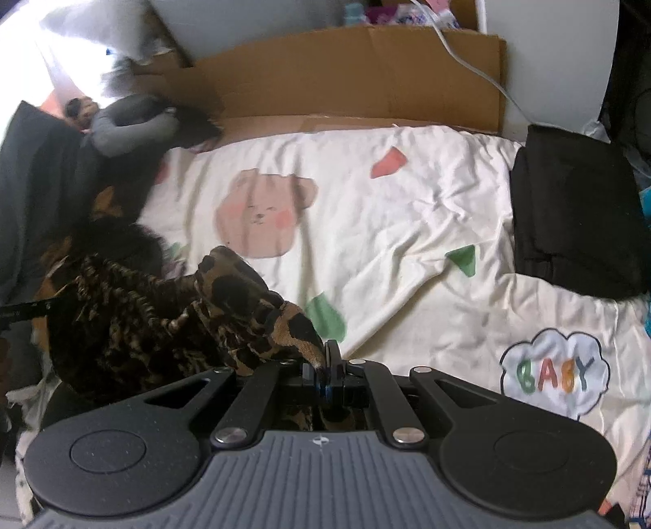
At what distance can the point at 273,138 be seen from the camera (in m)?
0.628

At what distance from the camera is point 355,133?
55.8 cm

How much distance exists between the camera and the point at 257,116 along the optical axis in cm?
73.6

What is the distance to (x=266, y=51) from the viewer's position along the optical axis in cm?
52.7

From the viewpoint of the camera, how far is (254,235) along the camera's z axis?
20.31 inches

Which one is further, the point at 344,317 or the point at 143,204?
the point at 143,204

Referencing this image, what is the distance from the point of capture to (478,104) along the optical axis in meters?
0.431

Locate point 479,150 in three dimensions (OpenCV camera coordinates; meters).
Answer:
(0.273, -0.219, 0.441)

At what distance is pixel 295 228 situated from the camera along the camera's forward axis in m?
0.492

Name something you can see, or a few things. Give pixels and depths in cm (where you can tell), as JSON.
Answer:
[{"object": "folded black garment", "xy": [569, 219], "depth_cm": 31.1}, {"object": "grey neck pillow", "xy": [130, 126], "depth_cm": 61.0}, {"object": "leopard-print garment", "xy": [171, 322]}]

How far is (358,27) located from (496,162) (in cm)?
34.2

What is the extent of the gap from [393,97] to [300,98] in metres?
0.234

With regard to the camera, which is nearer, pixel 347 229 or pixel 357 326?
pixel 357 326

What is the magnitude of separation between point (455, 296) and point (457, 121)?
36.2cm

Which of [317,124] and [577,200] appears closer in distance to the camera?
[577,200]

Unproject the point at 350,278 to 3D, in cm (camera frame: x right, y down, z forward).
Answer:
(3.8, 0.3, 43.0)

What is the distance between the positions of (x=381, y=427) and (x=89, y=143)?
0.954 meters

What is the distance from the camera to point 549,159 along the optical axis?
0.356 meters
